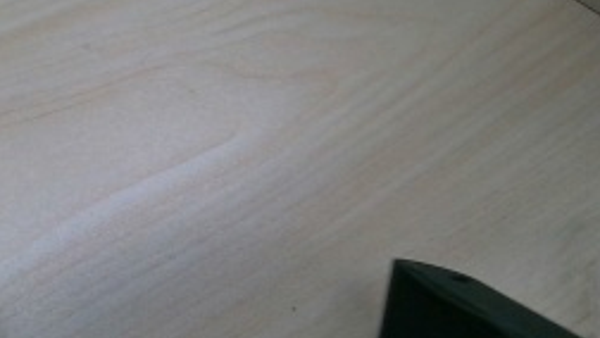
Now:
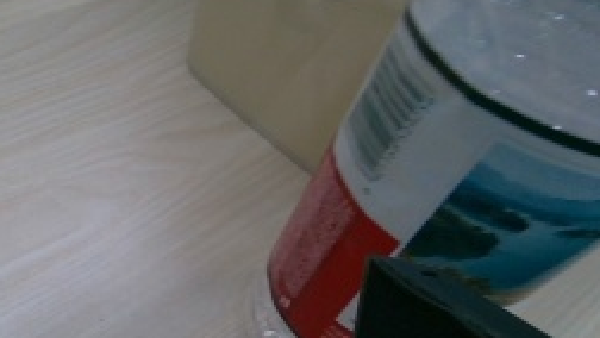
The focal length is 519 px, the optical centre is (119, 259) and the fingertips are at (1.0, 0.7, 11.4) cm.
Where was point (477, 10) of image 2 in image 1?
out of view
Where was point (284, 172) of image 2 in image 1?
[596, 39]
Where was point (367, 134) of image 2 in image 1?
out of view
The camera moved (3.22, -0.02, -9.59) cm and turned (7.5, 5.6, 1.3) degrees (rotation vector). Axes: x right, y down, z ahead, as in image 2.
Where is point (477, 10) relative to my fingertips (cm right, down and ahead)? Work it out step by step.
Match in image 1: out of view, so can't triangulate
Depth ≈ 10.2 cm
Right of the camera = (x - centre x) · depth / focal length = (477 - 119) · 10.2 / 519 = 7.0 cm
Down from the camera = (y - centre y) · depth / focal length = (10 - 259) · 10.2 / 519 = -4.9 cm
Offset = (right, down, depth) - fingertips = (7.0, -4.9, 10.2) - (1.0, 0.7, 11.4) = (6.0, -5.6, -1.2) cm
Between the fingers? no
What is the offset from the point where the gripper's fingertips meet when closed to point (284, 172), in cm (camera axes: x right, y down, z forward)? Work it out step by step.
Match in image 1: (596, 39)
Lens distortion: small
Corrected for the turn = (596, 39) rotated by (-7.5, -5.6, -1.3) degrees = (489, 120)
Parallax in x = 489 - 284 = 205 px
Pixels from centre = 489 - 119 = 370 px
Depth = (focal length · move right - pixels from centre · move ahead) / parallax = (519 · 3.22 - 370 · (-9.59)) / 205 = (1671.18 - (-3548.3)) / 205 = 5219.48 / 205 = 25.5 cm
Right of the camera = (x - centre x) · depth / focal length = (284 - 119) · 25.5 / 519 = 8.1 cm
Down from the camera = (y - centre y) · depth / focal length = (172 - 259) · 25.5 / 519 = -4.3 cm
Offset = (right, down, depth) - fingertips = (8.1, -4.3, 25.5) - (1.0, 0.7, 11.4) = (7.1, -5.0, 14.1) cm
Between the fingers? no
